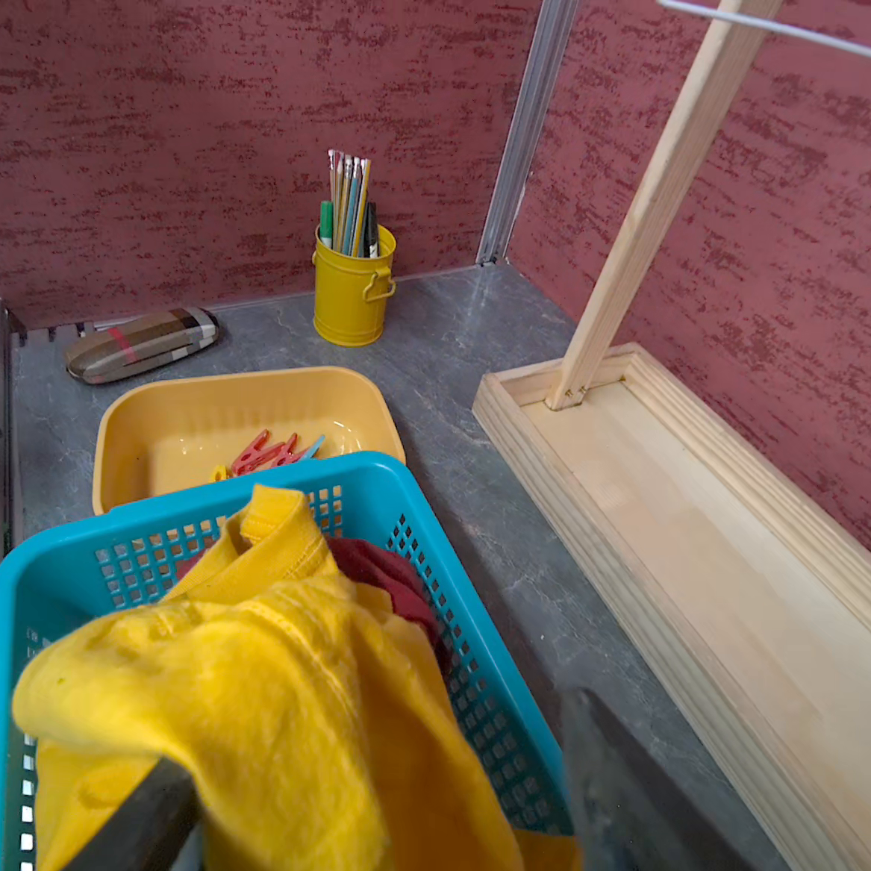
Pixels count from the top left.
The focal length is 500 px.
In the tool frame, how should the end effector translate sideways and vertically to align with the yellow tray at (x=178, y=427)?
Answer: Left by 21 cm, down by 12 cm
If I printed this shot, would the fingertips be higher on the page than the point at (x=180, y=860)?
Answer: Yes
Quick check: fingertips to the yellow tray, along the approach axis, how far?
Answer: Approximately 37 cm
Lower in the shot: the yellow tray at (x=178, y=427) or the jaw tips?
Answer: The jaw tips
